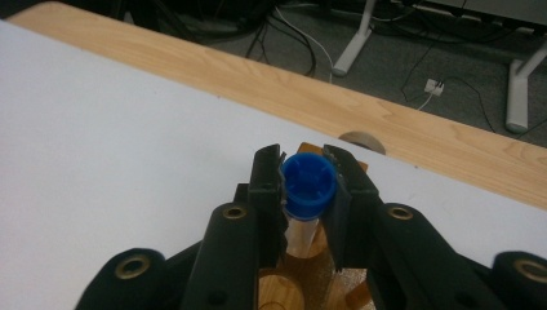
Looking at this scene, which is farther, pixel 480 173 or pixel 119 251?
pixel 480 173

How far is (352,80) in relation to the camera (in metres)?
1.31

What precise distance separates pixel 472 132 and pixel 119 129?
0.36 meters

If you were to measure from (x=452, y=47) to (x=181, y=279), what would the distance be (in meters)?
1.83

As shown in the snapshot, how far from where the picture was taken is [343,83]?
50.96 inches

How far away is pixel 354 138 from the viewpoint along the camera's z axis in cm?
27.7

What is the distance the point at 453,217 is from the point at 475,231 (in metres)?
0.02

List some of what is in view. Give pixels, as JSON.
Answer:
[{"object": "clear tube", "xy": [308, 184]}]

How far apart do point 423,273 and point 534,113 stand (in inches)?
62.74

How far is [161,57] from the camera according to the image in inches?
14.56

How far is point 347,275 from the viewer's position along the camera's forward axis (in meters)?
0.17

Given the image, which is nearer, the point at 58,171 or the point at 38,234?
the point at 38,234

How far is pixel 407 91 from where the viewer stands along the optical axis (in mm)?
1268

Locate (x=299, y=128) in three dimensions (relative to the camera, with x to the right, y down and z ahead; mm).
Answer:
(26, -25, 268)

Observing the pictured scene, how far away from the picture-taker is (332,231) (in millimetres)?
82

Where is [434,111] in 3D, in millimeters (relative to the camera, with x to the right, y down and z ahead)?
(688, -183, 1192)

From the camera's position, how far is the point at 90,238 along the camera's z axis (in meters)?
0.20

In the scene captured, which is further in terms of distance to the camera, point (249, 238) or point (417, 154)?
point (417, 154)
